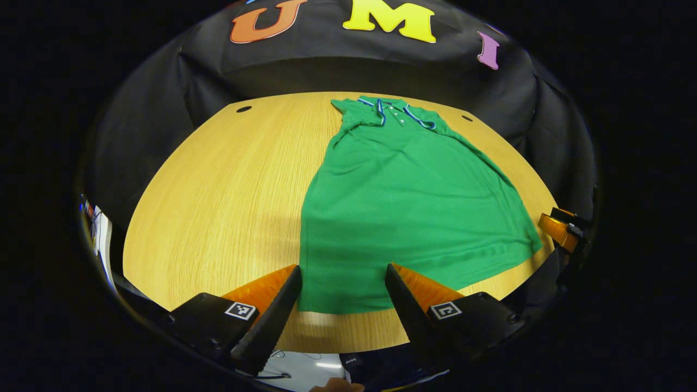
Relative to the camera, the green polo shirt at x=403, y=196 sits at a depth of 21.0 cm.
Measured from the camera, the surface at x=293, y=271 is 13.1 cm away.
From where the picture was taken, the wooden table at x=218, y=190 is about 20.5 cm away.
